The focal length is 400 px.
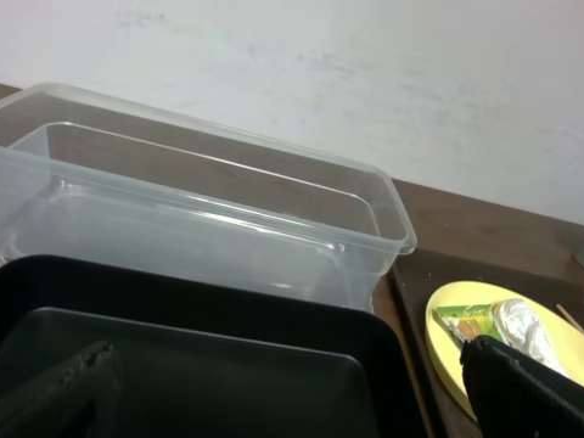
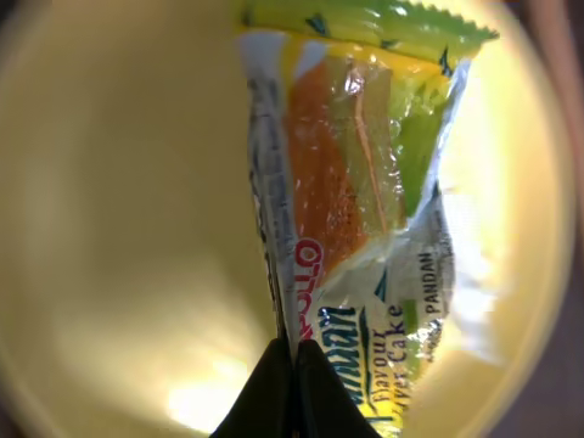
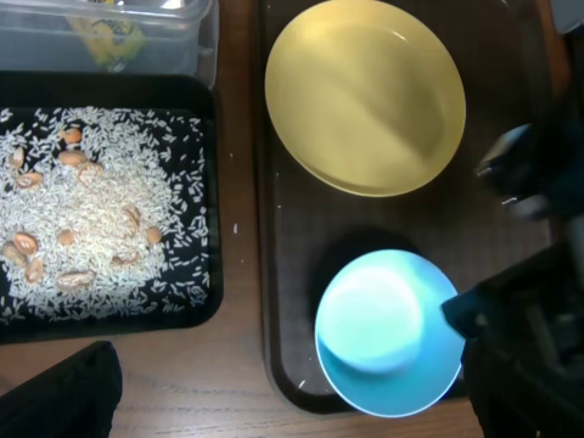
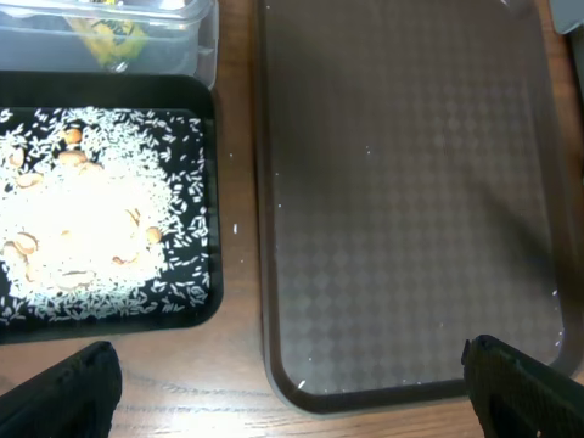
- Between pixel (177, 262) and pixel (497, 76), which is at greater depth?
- Pixel (497, 76), it's more distant.
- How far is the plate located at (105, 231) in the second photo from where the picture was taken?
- Approximately 12.3 cm.
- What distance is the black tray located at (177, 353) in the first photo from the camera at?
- Roughly 26.8 cm.
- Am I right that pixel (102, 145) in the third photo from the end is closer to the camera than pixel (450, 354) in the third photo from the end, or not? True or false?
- True.
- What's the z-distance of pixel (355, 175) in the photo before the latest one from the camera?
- It's 34.7 cm away.
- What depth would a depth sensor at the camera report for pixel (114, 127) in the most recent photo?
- Looks like 31.5 cm.
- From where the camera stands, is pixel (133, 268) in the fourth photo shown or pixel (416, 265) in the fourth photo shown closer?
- Looks like pixel (133, 268) in the fourth photo shown.
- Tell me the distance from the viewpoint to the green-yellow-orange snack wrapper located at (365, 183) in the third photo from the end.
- It's roughly 11.3 cm from the lens.
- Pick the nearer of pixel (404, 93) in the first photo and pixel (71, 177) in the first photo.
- Closer: pixel (71, 177) in the first photo
